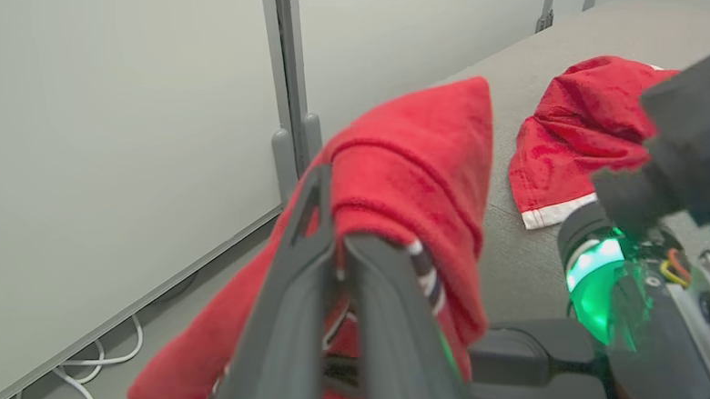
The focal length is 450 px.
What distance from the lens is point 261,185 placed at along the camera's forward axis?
0.839m

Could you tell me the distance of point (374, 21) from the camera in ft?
2.887

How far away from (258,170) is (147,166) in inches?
8.47

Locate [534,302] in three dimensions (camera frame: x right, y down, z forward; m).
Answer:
(0.176, 0.100, 0.449)

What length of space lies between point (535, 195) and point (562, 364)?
0.335 m

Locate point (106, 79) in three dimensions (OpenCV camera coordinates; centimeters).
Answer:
(-31.8, -15.4, 54.7)

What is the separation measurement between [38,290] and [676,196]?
71.6 centimetres

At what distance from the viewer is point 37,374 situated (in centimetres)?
64.5

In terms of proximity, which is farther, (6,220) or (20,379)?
(20,379)

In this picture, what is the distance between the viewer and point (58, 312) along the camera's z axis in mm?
631

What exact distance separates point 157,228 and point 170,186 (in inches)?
2.78

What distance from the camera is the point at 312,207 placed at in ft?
0.290

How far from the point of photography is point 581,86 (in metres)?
0.459

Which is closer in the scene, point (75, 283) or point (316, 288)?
point (316, 288)

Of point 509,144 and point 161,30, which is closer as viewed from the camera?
point 509,144

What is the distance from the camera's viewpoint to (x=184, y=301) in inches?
32.51

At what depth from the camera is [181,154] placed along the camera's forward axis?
677mm

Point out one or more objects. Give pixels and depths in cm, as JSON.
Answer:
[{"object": "seat", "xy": [560, 53], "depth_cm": 72.0}, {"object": "red cloth", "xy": [414, 162], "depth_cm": 8.7}]
